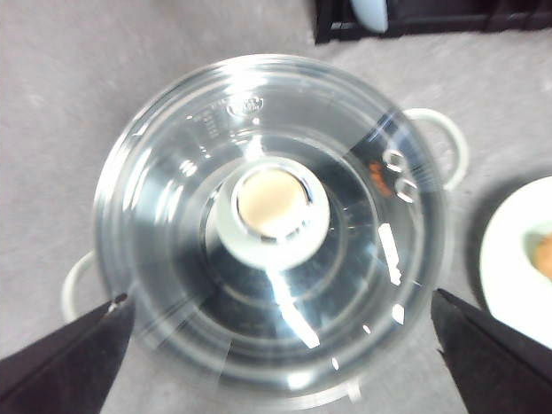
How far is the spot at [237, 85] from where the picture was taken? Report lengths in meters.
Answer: About 0.302 m
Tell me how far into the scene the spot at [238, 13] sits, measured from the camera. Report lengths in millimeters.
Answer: About 460 mm
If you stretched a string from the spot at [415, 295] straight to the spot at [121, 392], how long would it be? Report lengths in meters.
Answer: About 0.291 m
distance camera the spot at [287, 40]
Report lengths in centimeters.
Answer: About 45.5 cm
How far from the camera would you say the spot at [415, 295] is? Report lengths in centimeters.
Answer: About 27.8 cm
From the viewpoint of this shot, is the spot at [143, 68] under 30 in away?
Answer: Yes
